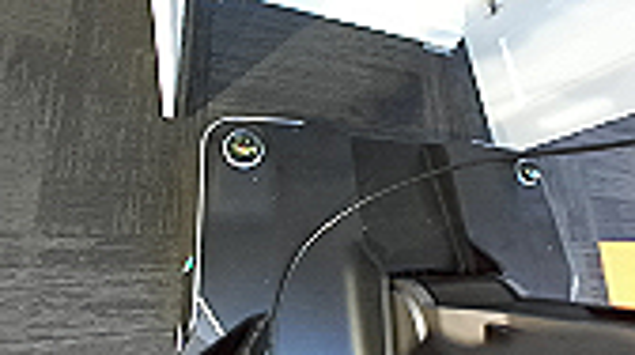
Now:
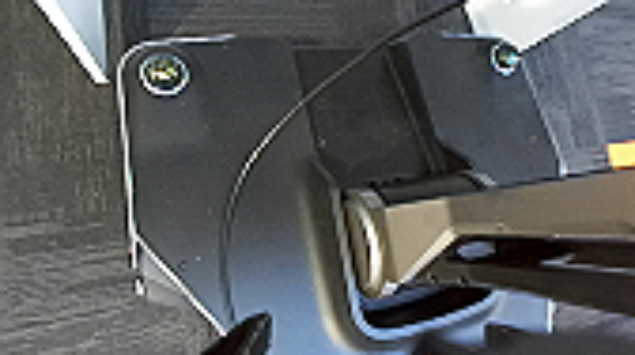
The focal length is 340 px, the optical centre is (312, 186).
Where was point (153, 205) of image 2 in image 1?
[216, 269]
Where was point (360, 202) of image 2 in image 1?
[409, 293]
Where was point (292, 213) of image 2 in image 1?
[339, 293]
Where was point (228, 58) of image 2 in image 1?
[297, 140]
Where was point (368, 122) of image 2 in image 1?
[407, 212]
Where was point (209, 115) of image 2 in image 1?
[276, 190]
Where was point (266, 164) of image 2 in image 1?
[320, 242]
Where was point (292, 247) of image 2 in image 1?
[336, 327]
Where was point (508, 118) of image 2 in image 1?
[528, 226]
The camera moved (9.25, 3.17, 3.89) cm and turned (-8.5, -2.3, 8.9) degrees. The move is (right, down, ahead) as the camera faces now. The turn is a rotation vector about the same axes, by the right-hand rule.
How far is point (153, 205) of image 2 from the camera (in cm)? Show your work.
Same point in image 1: (216, 269)
Lens distortion: small
Without the rotation = (216, 269) rotated by (8.5, 2.3, -8.9) degrees = (243, 229)
Parallax in x = 243 − 153 = 90 px
Pixels from centre = 243 − 312 = -69 px
Depth = (focal length × move right − pixels from centre × move ahead) / parallax = (340 × 9.25 − (-69) × 3.89) / 90 = (3145 − (-268.41)) / 90 = 3413.41 / 90 = 37.9 cm
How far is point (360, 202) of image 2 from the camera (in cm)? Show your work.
Same point in image 1: (409, 293)
Lens distortion: small
Without the rotation = (409, 293) rotated by (8.5, 2.3, -8.9) degrees = (432, 224)
Parallax in x = 432 − 360 = 72 px
Pixels from centre = 432 − 312 = 120 px
Depth = (focal length × move right − pixels from centre × move ahead) / parallax = (340 × 9.25 − 120 × 3.89) / 72 = (3145 − 466.8) / 72 = 2678.2 / 72 = 37.2 cm
